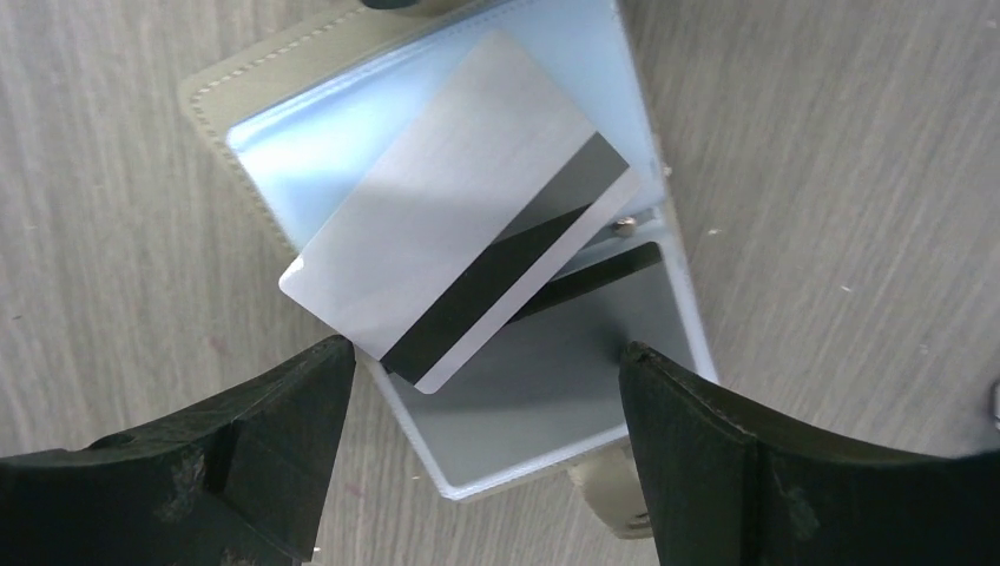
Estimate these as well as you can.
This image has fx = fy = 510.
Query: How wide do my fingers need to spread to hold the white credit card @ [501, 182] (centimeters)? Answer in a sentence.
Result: To fit around the white credit card @ [501, 182], the fingers should spread 5.3 centimeters.
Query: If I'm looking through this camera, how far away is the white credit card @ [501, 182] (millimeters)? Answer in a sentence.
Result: Relative to the camera, the white credit card @ [501, 182] sits at a depth of 127 millimeters.
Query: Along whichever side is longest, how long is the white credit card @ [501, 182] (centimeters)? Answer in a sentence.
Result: The actual length of the white credit card @ [501, 182] is close to 8.5 centimeters.
